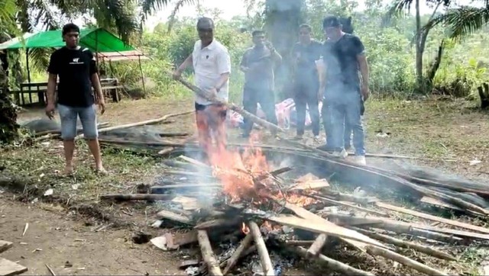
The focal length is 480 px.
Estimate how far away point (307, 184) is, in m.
4.484
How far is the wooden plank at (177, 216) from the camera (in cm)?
419.9
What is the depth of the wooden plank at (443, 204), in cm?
428.9
